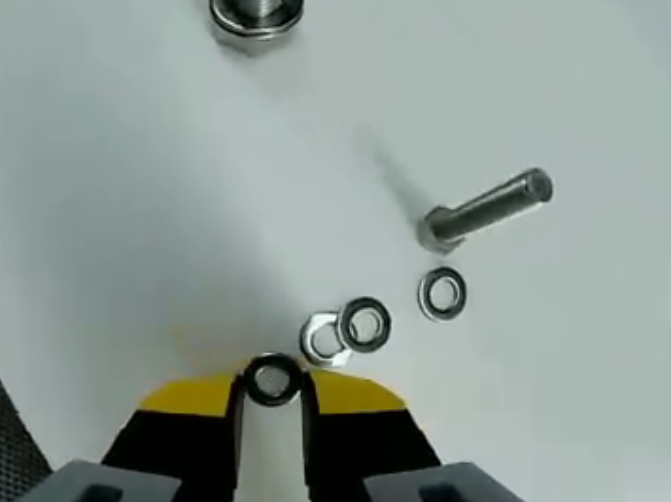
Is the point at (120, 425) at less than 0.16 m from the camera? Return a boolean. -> true
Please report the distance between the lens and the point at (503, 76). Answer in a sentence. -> The z-distance from the camera to the point at (503, 76) is 0.16 m.
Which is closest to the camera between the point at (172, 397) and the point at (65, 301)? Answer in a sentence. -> Of the two, the point at (172, 397) and the point at (65, 301), the one nearest the camera is the point at (172, 397).
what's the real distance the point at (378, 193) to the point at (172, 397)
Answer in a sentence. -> The actual distance between the point at (378, 193) and the point at (172, 397) is close to 0.10 m.
